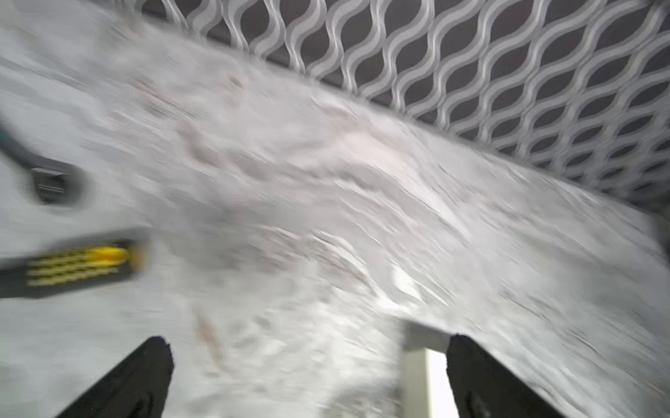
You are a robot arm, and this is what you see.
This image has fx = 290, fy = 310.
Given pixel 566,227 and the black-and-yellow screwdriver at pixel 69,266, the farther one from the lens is pixel 566,227.
